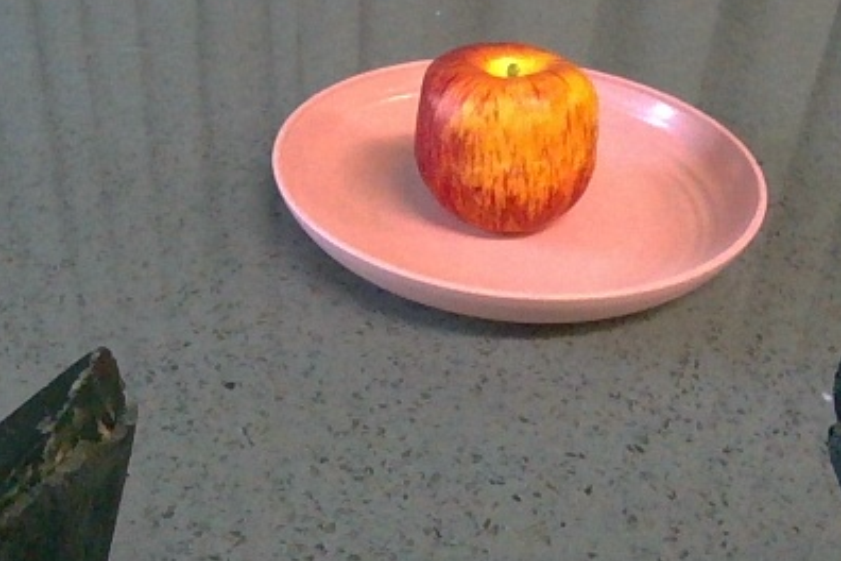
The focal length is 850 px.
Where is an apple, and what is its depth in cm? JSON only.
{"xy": [504, 143], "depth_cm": 29.8}
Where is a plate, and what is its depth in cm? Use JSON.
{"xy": [670, 211], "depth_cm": 34.7}
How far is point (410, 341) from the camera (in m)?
0.29
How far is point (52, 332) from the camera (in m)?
0.29
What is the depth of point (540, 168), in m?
0.30
